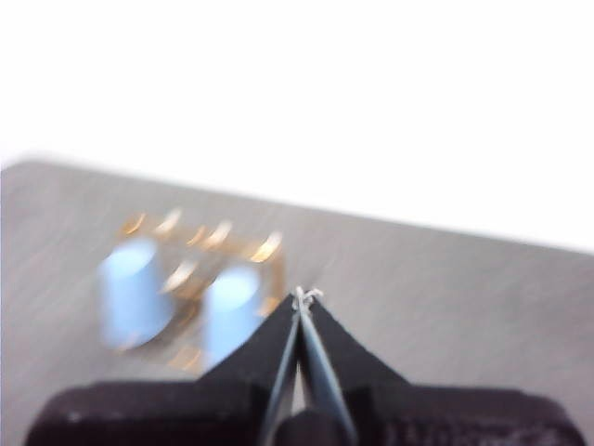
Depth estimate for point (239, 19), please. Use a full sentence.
The estimated depth of point (239, 19) from the camera is 0.762 meters.
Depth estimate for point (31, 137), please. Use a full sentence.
The estimated depth of point (31, 137) from the camera is 1.054 meters.
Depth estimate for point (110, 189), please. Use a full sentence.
The estimated depth of point (110, 189) from the camera is 0.924 meters.
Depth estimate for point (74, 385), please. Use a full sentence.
The estimated depth of point (74, 385) from the camera is 0.549 meters.
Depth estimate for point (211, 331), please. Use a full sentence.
The estimated depth of point (211, 331) from the camera is 0.507 meters.
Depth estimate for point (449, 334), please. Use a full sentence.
The estimated depth of point (449, 334) from the camera is 0.636 meters.
